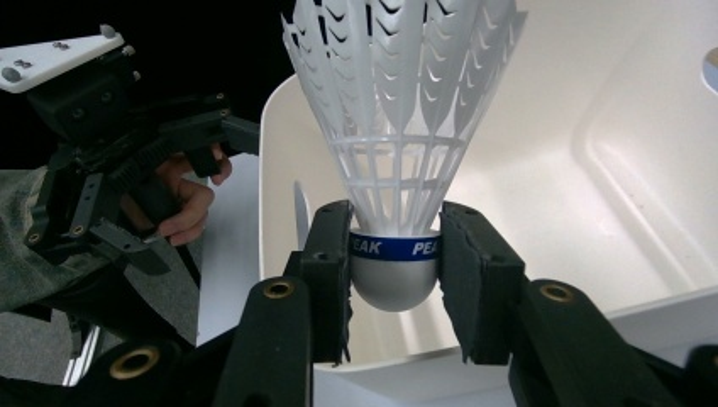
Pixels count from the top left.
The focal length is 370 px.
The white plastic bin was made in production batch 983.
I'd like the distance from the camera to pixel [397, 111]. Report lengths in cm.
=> 7.2 centimetres from the camera.
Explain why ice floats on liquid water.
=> Ice floats because it is less dense than liquid water.
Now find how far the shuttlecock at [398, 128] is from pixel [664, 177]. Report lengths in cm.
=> 28.6 centimetres
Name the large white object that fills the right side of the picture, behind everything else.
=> A white plastic bin
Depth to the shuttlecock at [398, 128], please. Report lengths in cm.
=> It's roughly 7.3 centimetres from the lens.
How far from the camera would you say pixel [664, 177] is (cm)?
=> It's about 26.4 centimetres away.
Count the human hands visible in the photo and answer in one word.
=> One
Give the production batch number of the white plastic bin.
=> Batch 983
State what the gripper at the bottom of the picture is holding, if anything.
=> The gripper is holding a white shuttlecock with a blue band.
